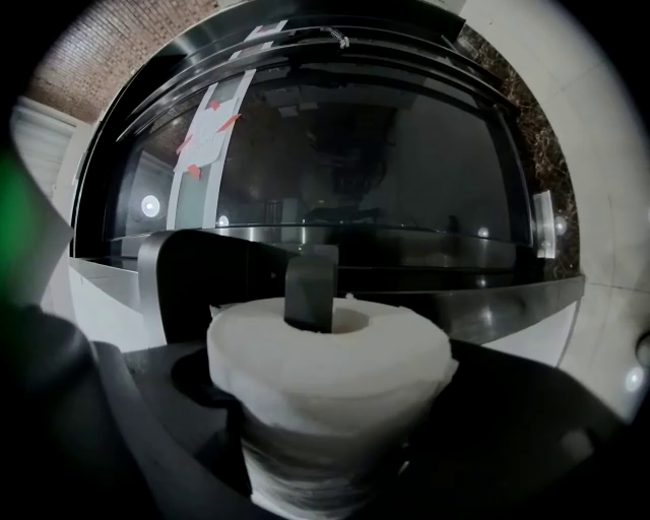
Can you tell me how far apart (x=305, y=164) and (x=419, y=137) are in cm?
33.9

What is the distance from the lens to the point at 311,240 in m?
0.348

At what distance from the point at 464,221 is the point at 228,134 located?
76.1cm

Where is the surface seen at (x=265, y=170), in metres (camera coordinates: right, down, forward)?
(-0.164, -0.240, 0.364)

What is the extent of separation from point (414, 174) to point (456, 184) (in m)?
0.135

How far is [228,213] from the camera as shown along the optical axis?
0.374m

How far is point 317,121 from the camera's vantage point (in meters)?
0.349

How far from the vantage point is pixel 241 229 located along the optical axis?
1.187 ft

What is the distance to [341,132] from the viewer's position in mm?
346

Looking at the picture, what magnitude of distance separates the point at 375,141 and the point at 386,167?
8.3cm

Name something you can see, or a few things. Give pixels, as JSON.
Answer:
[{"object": "white toilet paper roll", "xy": [330, 356]}]

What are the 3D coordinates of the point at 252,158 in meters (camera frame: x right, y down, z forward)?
(-0.211, -0.285, 0.365)

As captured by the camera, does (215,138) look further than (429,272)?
Yes

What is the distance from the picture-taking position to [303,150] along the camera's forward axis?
35.4 centimetres

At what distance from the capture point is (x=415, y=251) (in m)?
0.332

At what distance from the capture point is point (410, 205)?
0.337 metres
